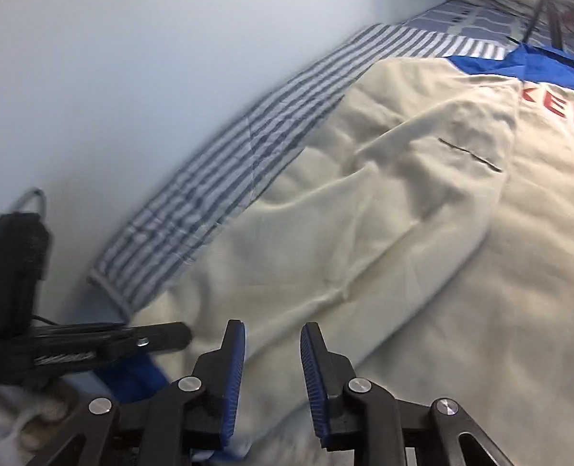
Say which is nearer to the lens: the pale wall @ (73, 62) or the spot at (461, 366).
[A] the spot at (461, 366)
[B] the pale wall @ (73, 62)
Answer: [A]
Can you measure the pale wall @ (73, 62) to the spot at (21, 140)?
[A] 5 cm
[B] 12 cm
Answer: [B]
If you measured straight from the spot at (148, 355) to the spot at (383, 295) with a ruler, what would you get?
[A] 16 cm
[B] 7 cm
[C] 11 cm
Answer: [A]
What's the depth of the spot at (62, 185) in this frame?
[A] 30 cm
[B] 48 cm
Answer: [A]
does the spot at (148, 355) sit further than 8 cm away from the lens
[A] Yes
[B] No
Answer: [A]
Would you say the spot at (21, 140) is behind the spot at (383, 295), depth-wise, from the camera's view?
[A] Yes
[B] No
Answer: [A]
